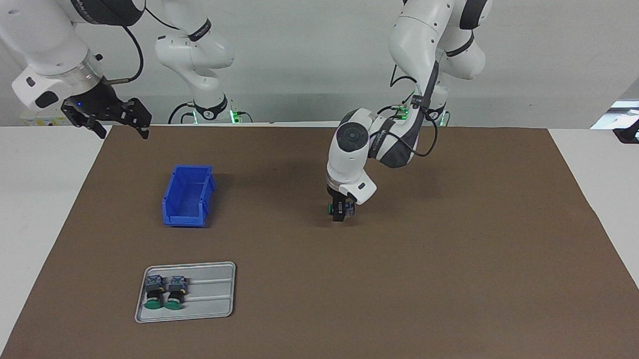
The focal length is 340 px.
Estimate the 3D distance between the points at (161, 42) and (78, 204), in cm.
56.0
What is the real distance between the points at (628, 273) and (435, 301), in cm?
56.1
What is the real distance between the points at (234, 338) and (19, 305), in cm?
55.0
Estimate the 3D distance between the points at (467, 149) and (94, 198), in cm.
121.7
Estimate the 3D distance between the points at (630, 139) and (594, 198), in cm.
37.2
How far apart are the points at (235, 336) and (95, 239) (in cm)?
49.8
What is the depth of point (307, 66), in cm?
174.9
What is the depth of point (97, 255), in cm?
93.8
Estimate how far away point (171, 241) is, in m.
0.966
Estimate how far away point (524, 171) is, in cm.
114.0
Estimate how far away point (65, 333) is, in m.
0.821
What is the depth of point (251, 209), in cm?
103.7
